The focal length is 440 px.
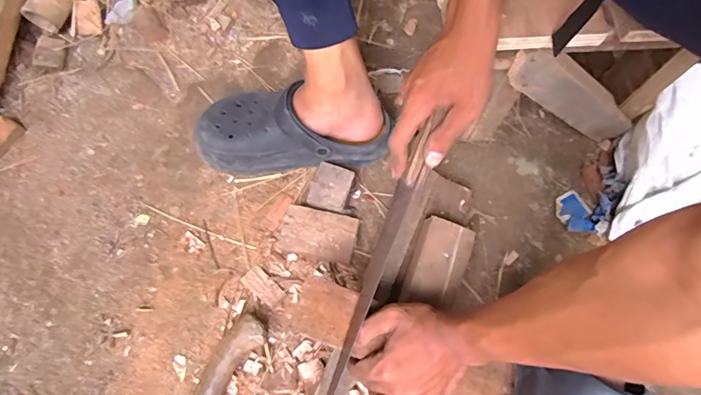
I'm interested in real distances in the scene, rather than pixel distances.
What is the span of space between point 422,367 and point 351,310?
0.09 metres

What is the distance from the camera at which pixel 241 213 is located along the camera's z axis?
0.61 meters

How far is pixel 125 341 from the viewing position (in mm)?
553

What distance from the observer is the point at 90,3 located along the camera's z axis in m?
0.70

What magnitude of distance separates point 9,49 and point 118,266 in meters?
0.38

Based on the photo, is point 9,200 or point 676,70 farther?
point 9,200

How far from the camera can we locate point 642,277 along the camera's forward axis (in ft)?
0.73

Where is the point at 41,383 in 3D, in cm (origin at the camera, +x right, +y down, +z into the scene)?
(-38.2, 23.0, 53.8)

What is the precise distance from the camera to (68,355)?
0.55m

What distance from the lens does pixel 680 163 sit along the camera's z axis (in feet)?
2.05

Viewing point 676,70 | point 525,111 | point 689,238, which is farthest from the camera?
point 525,111

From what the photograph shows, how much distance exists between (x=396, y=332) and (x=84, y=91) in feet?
1.95

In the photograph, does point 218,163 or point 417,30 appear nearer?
point 218,163

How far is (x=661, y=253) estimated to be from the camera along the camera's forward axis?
0.21 metres

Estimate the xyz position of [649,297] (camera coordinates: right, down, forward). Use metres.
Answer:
(0.149, 0.050, 0.216)

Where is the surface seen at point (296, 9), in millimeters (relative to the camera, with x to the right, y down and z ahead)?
(-61, -212, 492)

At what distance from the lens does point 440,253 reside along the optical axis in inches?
20.35

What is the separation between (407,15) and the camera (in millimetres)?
752

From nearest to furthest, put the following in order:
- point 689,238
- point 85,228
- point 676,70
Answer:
point 689,238 → point 676,70 → point 85,228

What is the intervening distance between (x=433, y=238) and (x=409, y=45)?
14.58 inches

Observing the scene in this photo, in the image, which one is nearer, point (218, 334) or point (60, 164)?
point (218, 334)

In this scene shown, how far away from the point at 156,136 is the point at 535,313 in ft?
1.90

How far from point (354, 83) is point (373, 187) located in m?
0.17
